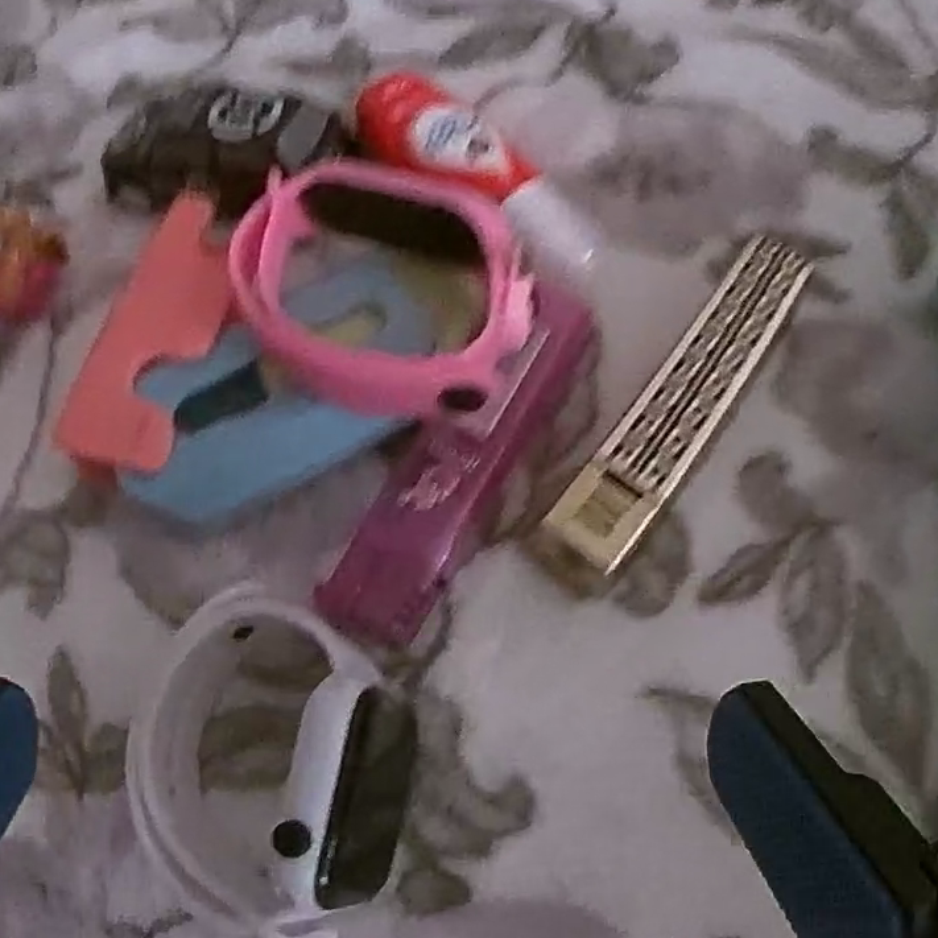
Give your best guess for how wide the pink watch is.
About 6.1 cm, judging by the image.
Checking: how far is the pink watch from my camera right now?
It's 16.3 cm away.
